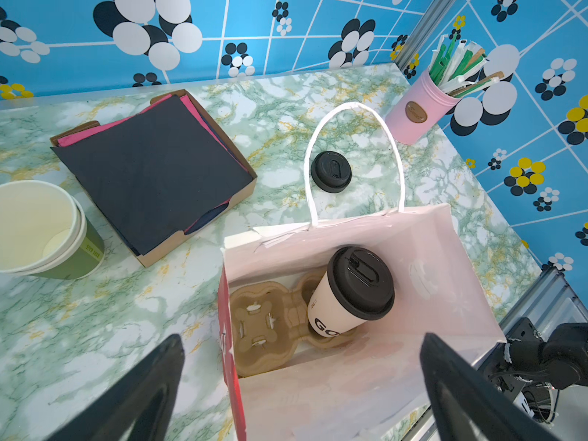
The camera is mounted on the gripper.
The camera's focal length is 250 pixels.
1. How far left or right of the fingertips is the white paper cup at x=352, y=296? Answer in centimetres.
right by 6 cm
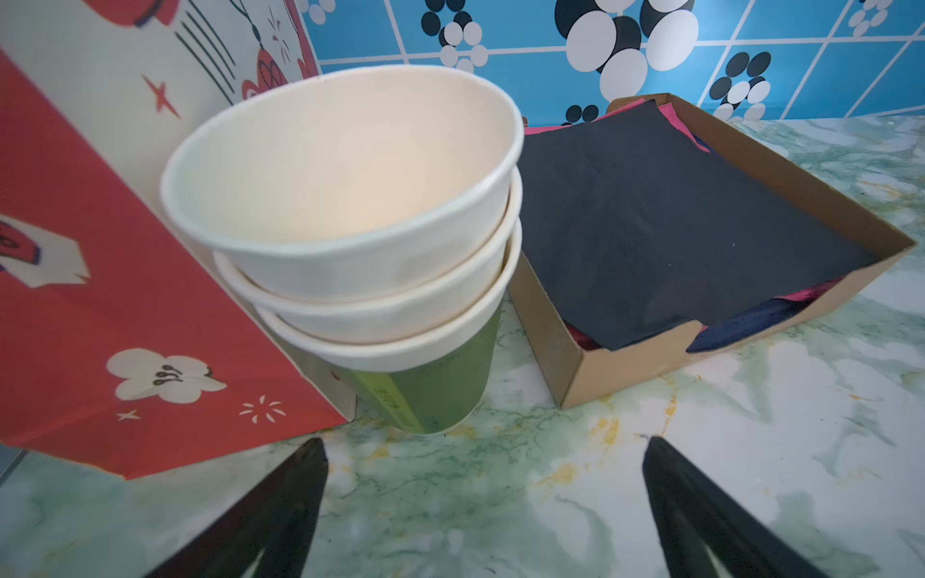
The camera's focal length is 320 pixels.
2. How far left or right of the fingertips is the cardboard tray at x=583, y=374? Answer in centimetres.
right by 5 cm
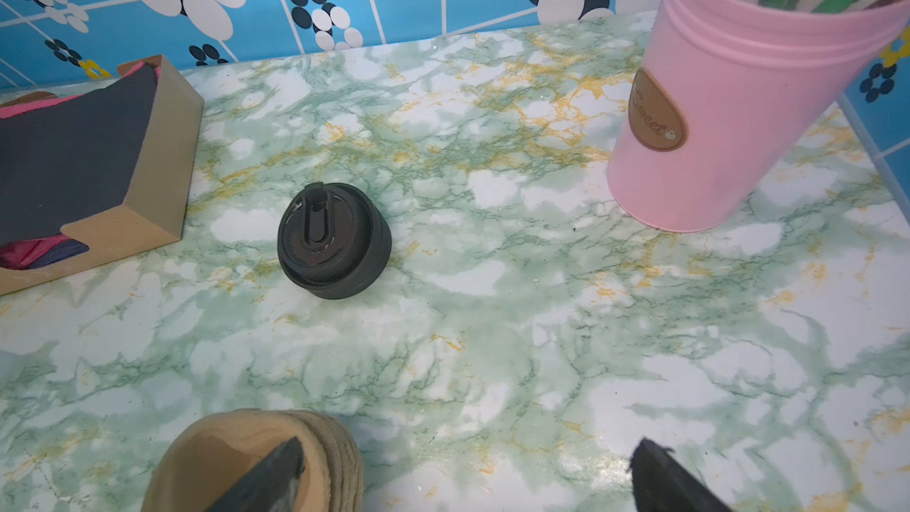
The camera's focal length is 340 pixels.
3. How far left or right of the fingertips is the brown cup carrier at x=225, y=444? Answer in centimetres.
left by 13 cm
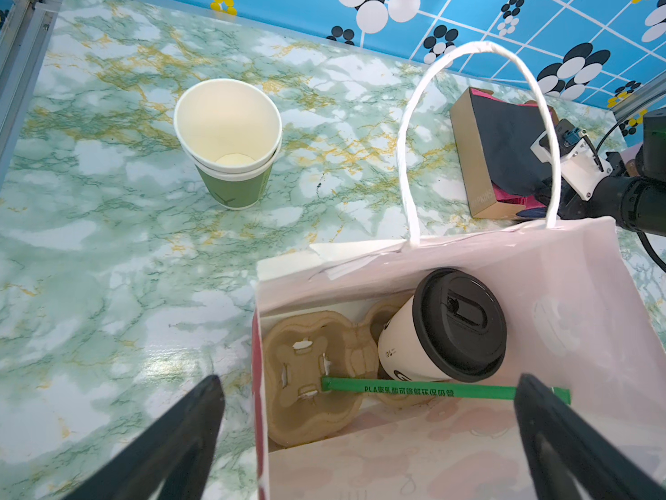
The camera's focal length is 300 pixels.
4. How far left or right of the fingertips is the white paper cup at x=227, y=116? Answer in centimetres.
left by 14 cm
